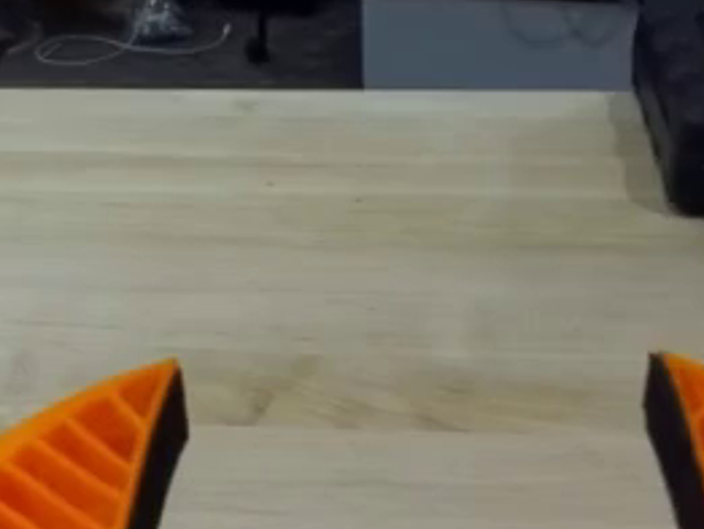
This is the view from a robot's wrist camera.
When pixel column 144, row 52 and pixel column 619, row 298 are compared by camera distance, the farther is pixel column 144, row 52.
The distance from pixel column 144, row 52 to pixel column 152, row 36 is 112 mm.
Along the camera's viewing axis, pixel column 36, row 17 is 3139 mm out.
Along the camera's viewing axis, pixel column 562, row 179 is 550 mm out.
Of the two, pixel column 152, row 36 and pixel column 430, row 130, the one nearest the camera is pixel column 430, row 130.
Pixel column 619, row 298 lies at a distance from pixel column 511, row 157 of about 141 mm.
